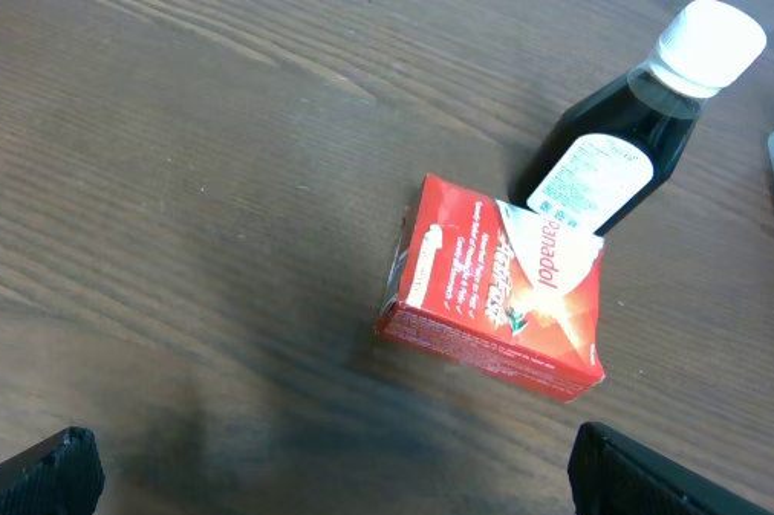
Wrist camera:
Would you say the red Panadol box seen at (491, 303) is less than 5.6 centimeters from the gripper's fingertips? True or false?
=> false
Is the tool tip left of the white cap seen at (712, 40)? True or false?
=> true
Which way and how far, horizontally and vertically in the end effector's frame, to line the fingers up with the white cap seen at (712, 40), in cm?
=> 13.8 centimeters right, then 7.1 centimeters up
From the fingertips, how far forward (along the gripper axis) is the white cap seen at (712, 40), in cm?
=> about 12.2 centimeters
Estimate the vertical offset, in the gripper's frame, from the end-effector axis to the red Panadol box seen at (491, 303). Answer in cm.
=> 2.3 centimeters down
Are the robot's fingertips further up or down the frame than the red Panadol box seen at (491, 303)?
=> down
